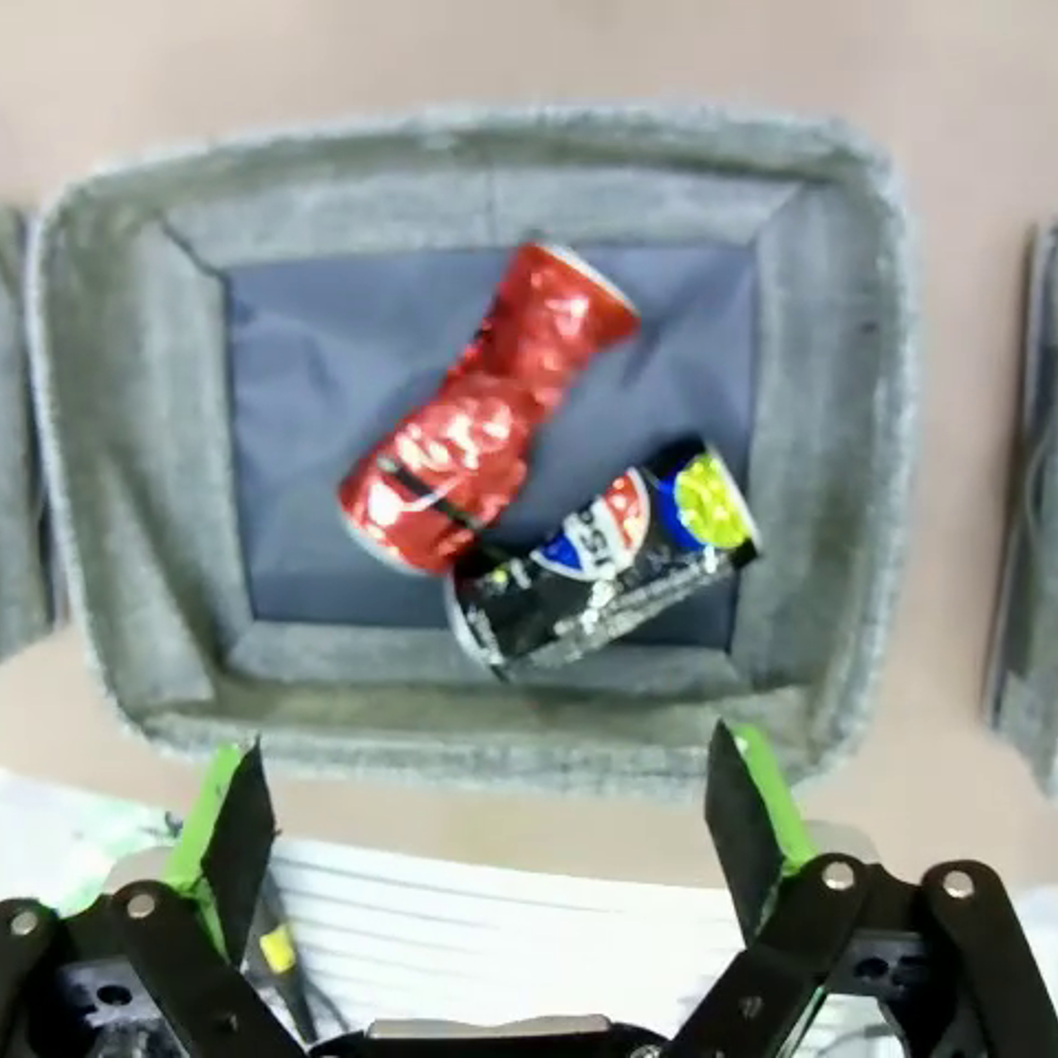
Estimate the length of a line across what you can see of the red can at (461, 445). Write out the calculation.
Physical span ≈ 12.3 cm
Edge pixels: (379, 556), (594, 270)
Span in pixels = √((594 − 379)² + (556 − 270)²) = 358 px
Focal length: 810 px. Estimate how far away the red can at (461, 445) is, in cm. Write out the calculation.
Depth = focal length × physical span ÷ span in pixels = 810 × 12.3 ÷ 358 = 27.8 cm
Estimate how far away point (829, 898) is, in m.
0.088
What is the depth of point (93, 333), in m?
0.282
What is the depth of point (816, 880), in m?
0.092
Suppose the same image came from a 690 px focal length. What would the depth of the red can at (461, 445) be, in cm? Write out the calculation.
Depth = focal length × physical span ÷ span in pixels = 690 × 12.3 ÷ 358 = 23.7 cm
